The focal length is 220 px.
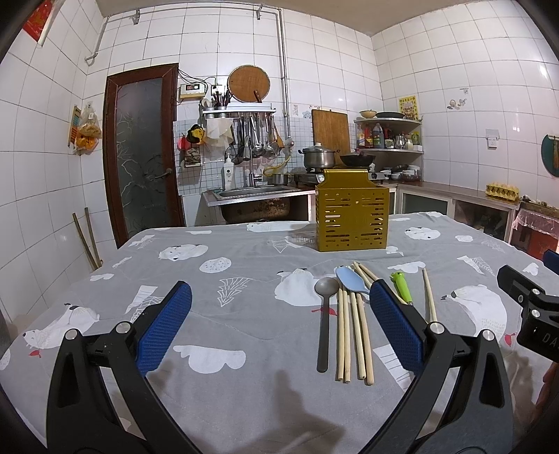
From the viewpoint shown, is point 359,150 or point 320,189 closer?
point 320,189

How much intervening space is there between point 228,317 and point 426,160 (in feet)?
7.784

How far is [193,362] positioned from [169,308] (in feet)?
0.470

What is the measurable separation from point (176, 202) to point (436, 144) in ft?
8.112

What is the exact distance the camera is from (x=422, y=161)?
1859 mm

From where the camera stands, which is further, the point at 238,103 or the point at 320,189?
the point at 238,103

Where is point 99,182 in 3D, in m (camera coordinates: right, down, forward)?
(-1.440, -0.323, 1.257)

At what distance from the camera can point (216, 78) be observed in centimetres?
143.2

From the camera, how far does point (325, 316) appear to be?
9.62 inches

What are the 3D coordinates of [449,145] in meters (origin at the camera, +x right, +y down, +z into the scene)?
(1.649, -0.749, 1.513)

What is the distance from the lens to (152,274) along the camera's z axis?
0.353 m

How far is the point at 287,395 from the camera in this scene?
0.461ft

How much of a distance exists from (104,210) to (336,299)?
6.023ft

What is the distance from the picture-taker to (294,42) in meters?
1.583

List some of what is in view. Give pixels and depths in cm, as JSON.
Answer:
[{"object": "table", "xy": [244, 251], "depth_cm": 45.5}, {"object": "yellow holder", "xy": [352, 220], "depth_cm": 41.8}]

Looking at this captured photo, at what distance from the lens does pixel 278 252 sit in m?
0.442

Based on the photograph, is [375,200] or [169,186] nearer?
[375,200]

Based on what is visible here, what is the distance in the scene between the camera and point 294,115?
1.767 m
